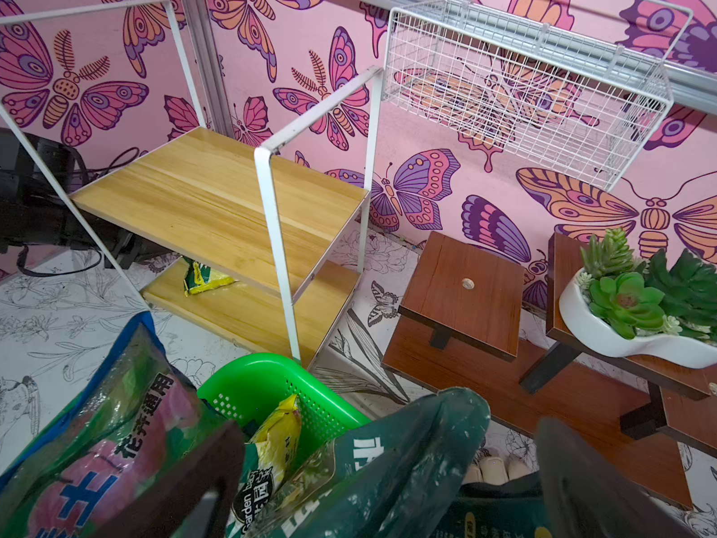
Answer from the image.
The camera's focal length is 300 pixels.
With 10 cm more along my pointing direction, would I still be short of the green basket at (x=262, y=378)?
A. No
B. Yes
B. Yes

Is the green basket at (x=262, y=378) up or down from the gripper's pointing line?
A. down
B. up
A. down

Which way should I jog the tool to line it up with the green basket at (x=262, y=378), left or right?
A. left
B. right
A. left

